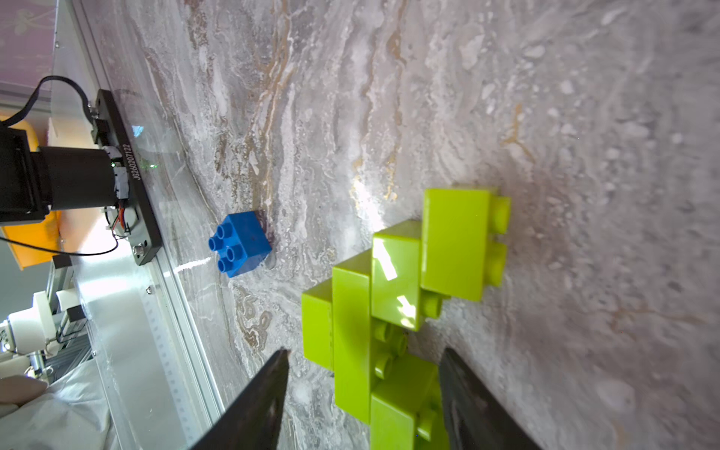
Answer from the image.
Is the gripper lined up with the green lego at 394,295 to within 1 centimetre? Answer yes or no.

No.

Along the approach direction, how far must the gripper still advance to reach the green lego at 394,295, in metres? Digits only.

0.009

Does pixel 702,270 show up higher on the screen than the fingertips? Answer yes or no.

Yes.

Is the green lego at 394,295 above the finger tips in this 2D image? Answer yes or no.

Yes.

